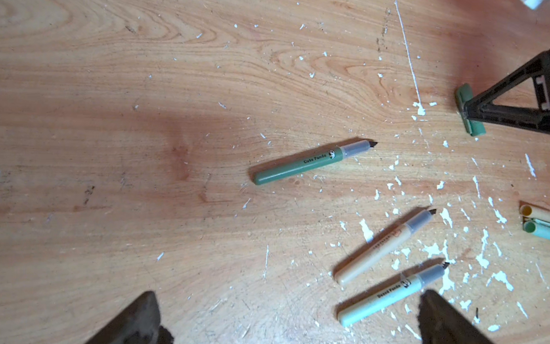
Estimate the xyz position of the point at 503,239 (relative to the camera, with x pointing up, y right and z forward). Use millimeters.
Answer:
(-68, 252, 287)

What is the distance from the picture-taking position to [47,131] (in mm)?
181

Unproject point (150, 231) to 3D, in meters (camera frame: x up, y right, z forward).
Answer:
(-0.037, -0.085, 0.191)

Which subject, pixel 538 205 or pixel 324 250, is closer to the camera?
pixel 324 250

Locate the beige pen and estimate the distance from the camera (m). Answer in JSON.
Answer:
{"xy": [382, 248], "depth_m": 0.230}

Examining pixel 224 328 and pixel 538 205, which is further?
pixel 538 205

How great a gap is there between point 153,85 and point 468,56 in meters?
0.359

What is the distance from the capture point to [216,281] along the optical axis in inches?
7.83

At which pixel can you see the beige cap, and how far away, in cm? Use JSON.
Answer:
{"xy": [541, 213], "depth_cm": 29.6}

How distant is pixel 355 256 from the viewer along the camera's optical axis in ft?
0.763

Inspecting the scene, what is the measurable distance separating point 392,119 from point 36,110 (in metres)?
0.289

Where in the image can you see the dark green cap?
(476, 129)

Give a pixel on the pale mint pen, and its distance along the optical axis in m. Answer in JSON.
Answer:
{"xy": [390, 296], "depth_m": 0.226}

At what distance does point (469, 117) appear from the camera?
267 mm

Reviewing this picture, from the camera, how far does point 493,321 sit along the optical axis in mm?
266

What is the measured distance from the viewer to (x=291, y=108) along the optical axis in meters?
0.234

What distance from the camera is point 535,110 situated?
23.0cm

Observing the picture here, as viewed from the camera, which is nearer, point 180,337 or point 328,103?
point 180,337

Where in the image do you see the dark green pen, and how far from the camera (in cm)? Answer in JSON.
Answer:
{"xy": [313, 164], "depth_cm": 22.3}

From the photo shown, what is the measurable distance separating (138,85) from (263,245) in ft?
0.482

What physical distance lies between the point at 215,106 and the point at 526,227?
1.189 feet

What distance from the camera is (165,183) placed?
19.7 cm
